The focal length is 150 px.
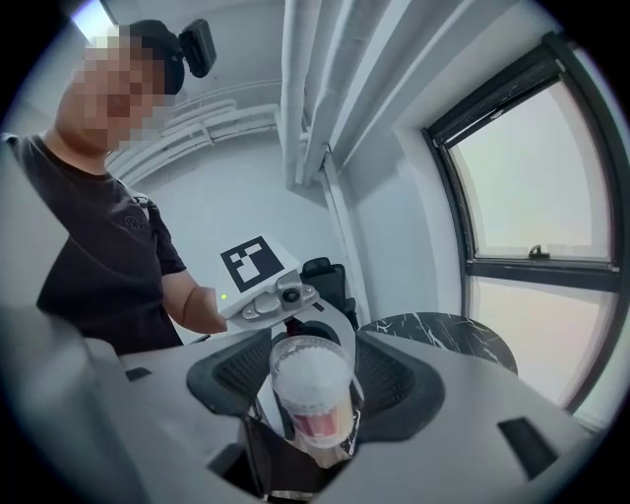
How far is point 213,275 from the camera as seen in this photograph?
56.19 inches

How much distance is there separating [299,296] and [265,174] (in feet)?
5.780

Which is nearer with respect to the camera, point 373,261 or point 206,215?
point 373,261

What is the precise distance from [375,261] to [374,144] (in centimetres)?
89.7

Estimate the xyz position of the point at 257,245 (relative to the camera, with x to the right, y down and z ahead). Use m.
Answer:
(-0.062, -0.010, 0.153)

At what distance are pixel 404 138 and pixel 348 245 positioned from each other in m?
0.829

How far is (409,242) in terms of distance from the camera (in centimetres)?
80.0

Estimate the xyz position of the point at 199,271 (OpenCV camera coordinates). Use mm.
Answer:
(-1278, 174, 1400)

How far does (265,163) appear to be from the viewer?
1.513 m

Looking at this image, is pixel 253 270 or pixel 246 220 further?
pixel 246 220

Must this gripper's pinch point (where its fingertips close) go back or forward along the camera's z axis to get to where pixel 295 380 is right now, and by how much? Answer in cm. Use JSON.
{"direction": "back", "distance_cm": 2.4}

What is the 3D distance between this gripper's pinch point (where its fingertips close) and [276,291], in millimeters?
51

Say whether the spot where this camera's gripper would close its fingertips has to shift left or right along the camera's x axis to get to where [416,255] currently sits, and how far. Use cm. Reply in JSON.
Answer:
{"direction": "right", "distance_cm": 59.0}

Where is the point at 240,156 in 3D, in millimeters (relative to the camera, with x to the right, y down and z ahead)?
(-877, -1170, 1458)

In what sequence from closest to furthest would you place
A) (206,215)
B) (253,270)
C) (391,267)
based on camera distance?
(253,270), (391,267), (206,215)

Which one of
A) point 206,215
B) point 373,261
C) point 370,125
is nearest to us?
point 370,125

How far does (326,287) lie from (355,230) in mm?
617

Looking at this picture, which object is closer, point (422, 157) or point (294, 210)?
point (422, 157)

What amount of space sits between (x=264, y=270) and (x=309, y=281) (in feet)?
4.379

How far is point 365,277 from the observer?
1470 mm

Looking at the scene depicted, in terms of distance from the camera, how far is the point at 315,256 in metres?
1.596

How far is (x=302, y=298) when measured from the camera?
0.474 ft

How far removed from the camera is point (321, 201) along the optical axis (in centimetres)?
162.2

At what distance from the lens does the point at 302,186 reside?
158.8cm

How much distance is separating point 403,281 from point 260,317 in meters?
1.042

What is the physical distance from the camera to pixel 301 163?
1.319 meters

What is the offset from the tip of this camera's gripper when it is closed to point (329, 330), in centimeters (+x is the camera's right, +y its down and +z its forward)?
(2.1, 2.0, 3.0)
